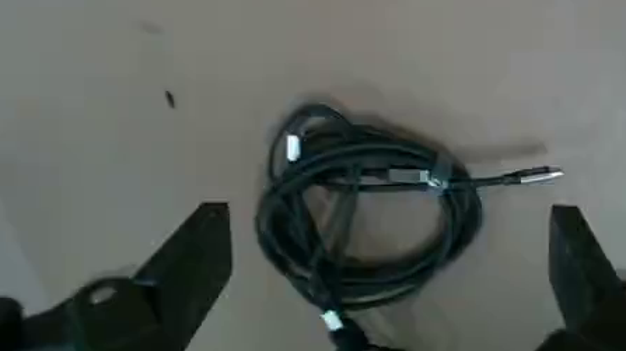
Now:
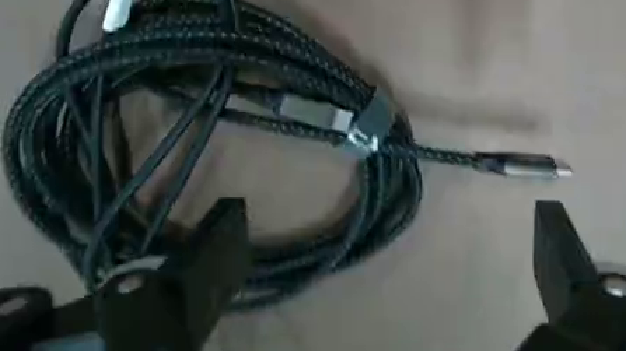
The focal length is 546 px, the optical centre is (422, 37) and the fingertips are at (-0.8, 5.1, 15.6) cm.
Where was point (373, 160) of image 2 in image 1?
[447, 194]
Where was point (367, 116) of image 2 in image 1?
[437, 170]
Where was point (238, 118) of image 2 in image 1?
[368, 188]
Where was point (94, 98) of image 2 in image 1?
[293, 198]
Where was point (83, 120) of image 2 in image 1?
[289, 208]
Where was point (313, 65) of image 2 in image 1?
[399, 150]
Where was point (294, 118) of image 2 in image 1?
[398, 181]
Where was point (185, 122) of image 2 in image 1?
[341, 199]
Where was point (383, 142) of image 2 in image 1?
[449, 182]
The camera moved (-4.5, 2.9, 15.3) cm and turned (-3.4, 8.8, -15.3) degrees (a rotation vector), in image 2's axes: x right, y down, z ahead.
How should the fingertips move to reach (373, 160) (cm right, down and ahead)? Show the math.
Same point in image 1: (447, 194)
Lens distortion: small
With the camera's turn undone = (447, 194) rotated by (3.4, -8.8, 15.3) degrees = (326, 151)
Disparity in x = 326 - 373 = -47 px
Pixels from centre = 326 - 422 = -96 px
Depth = (focal length * move right - pixels from centre * move ahead) / disparity = (546 * (-4.5) - (-96) * 15.3) / (-47) = (-2457 - (-1468.8)) / (-47) = -988.2 / (-47) = 21.0 cm
Right of the camera = (x - centre x) * depth / focal length = (373 - 422) * 21.0 / 546 = -1.9 cm
Down from the camera = (y - centre y) * depth / focal length = (160 - 37) * 21.0 / 546 = 4.7 cm
From the fingertips = (right, down, depth) - fingertips = (-1.9, 4.7, 21.0) - (-0.8, 5.1, 15.6) = (-1.1, -0.4, 5.4) cm
Is that point where the fingertips would close? no
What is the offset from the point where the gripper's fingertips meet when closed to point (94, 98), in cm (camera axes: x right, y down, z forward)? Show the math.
Same point in image 1: (293, 198)
Lens distortion: small
With the camera's turn undone = (293, 198) rotated by (3.4, -8.8, 15.3) degrees = (168, 119)
Disparity in x = 168 - 94 = 74 px
Pixels from centre = 168 - 422 = -254 px
Depth = (focal length * move right - pixels from centre * move ahead) / disparity = (546 * (-4.5) - (-254) * 15.3) / 74 = (-2457 - (-3886.2)) / 74 = 1429.2 / 74 = 19.3 cm
Right of the camera = (x - centre x) * depth / focal length = (94 - 422) * 19.3 / 546 = -11.6 cm
Down from the camera = (y - centre y) * depth / focal length = (98 - 37) * 19.3 / 546 = 2.2 cm
From the fingertips = (right, down, depth) - fingertips = (-11.6, 2.2, 19.3) - (-0.8, 5.1, 15.6) = (-10.8, -2.9, 3.7) cm
Is that point where the fingertips would close? no
